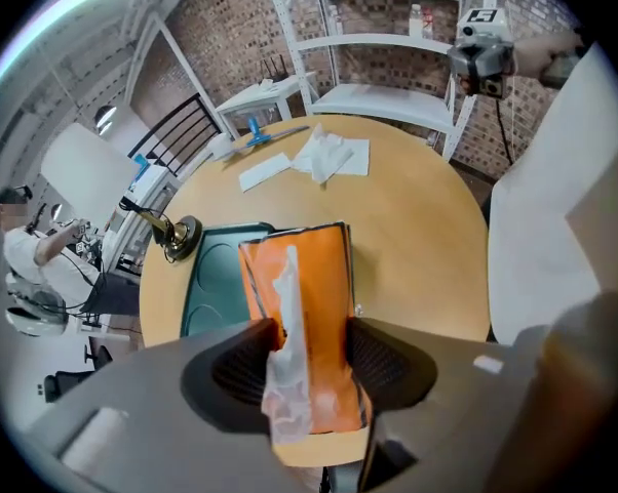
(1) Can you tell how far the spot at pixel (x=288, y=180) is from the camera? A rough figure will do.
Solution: approximately 15 inches
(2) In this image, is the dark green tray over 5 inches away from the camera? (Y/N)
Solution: Y
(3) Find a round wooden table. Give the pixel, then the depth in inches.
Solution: (x=417, y=230), 10 inches
